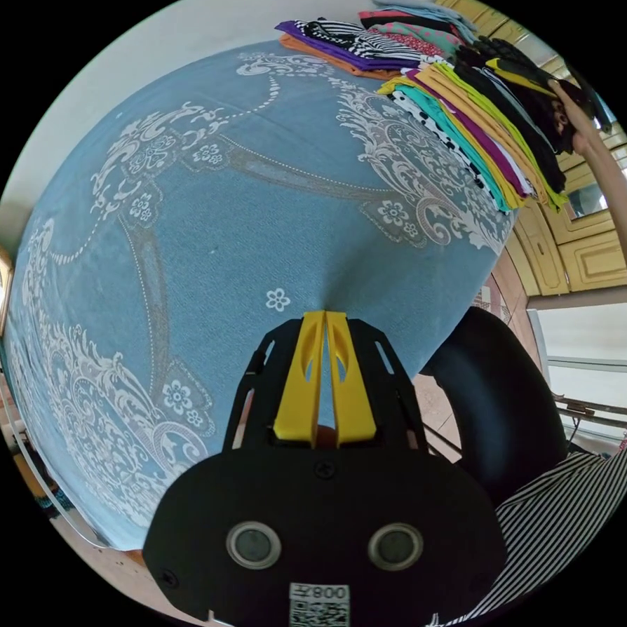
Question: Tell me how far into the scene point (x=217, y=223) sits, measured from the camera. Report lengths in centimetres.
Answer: It's about 27.6cm away.

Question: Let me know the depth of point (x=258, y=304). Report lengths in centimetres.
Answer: I'd say 27.4cm.

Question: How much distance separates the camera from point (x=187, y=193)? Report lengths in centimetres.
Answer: Approximately 27.4cm.

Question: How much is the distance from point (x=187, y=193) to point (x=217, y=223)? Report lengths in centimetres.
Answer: ~10.0cm

